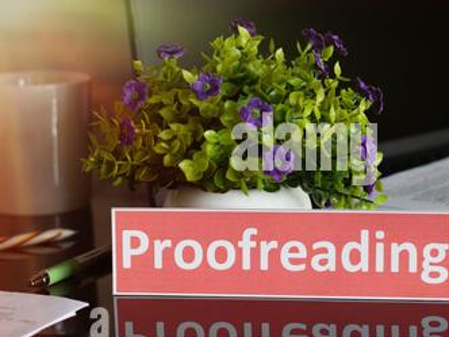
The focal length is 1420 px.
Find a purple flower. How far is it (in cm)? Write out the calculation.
Pixel: (372, 94)
Opposite edges: (357, 77), (383, 108)
Size in pixels = √((383 − 357)² + (108 − 77)²) = 40 px
Physical size ≈ 2.6 cm
Depth = focal length × physical size / size in pixels = 1420 × 2.6 / 40 = 92.3 cm
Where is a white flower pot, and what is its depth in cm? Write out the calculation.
Pixel: (238, 199)
Opposite edges: (165, 199), (310, 200)
Size in pixels = √((310 − 165)² + (200 − 199)²) = 145 px
Physical size ≈ 9.0 cm
Depth = focal length × physical size / size in pixels = 1420 × 9.0 / 145 = 88.1 cm
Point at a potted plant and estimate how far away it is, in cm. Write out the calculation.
Pixel: (256, 99)
Opposite edges: (93, 126), (372, 129)
Size in pixels = √((372 − 93)² + (129 − 126)²) = 279 px
Physical size ≈ 17.3 cm
Depth = focal length × physical size / size in pixels = 1420 × 17.3 / 279 = 88.1 cm
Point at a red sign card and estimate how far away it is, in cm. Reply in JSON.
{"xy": [283, 255], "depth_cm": 85.4}
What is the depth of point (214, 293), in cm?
86.7
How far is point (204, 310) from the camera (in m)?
0.850
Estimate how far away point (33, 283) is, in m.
0.898
